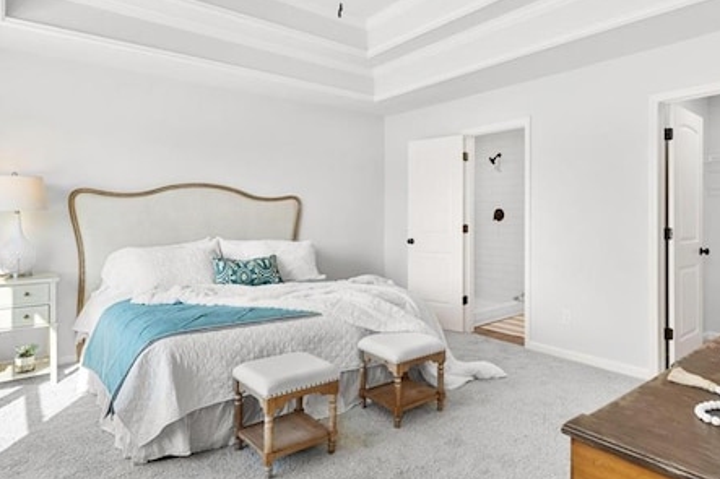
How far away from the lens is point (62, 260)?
163 inches

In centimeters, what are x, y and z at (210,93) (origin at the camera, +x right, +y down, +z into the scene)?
(-137, -137, 470)

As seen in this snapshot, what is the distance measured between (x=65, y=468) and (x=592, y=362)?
3527mm

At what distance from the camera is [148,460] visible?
2.49m

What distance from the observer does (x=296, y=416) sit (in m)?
2.69

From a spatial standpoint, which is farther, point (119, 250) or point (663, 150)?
point (119, 250)

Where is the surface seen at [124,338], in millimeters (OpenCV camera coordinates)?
(-1246, 531, 2767)

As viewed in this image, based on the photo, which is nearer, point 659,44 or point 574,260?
point 659,44

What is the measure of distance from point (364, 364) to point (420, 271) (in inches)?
98.4

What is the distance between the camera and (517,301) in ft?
19.9

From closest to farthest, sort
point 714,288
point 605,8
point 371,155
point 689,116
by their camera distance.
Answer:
point 605,8
point 689,116
point 714,288
point 371,155

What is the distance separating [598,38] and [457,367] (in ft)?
8.33

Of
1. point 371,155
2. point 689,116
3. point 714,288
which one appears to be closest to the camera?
point 689,116

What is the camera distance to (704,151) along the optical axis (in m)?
4.34

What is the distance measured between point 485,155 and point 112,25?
4.41 meters

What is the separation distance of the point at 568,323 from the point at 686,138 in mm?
1775

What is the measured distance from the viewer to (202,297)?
331 centimetres

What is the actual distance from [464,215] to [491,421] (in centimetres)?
259

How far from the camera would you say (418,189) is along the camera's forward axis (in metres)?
5.41

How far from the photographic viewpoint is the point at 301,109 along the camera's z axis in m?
5.24

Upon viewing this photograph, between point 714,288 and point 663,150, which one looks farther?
point 714,288

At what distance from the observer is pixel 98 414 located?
123 inches

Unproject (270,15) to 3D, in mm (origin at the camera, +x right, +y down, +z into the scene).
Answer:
(-711, -1842, 4055)
